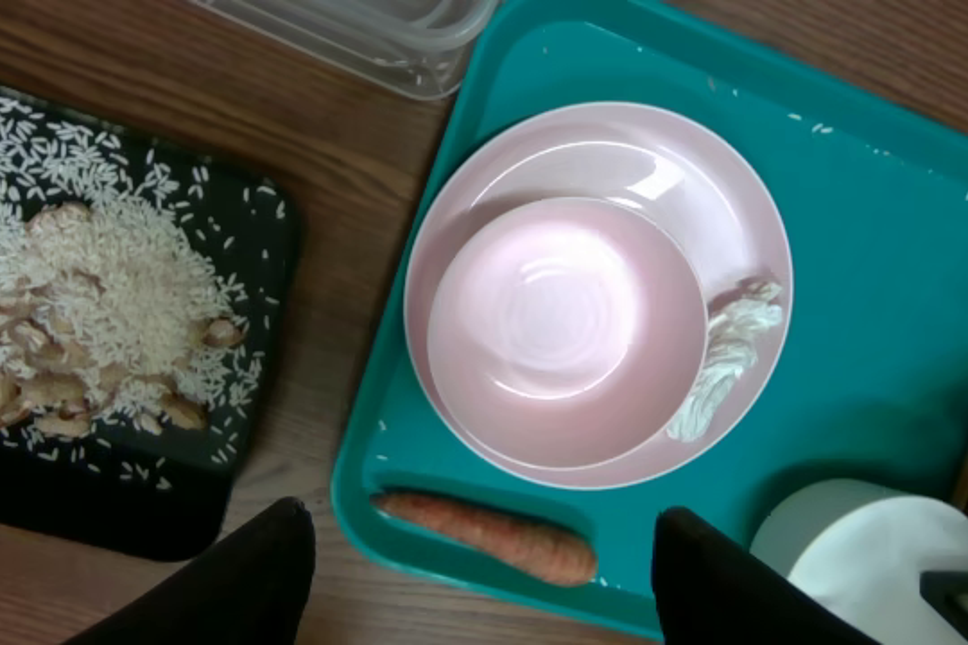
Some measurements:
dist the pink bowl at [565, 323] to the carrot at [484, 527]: 11.4 cm
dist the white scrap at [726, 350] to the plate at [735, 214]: 6.5 cm
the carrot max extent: 11.6 cm
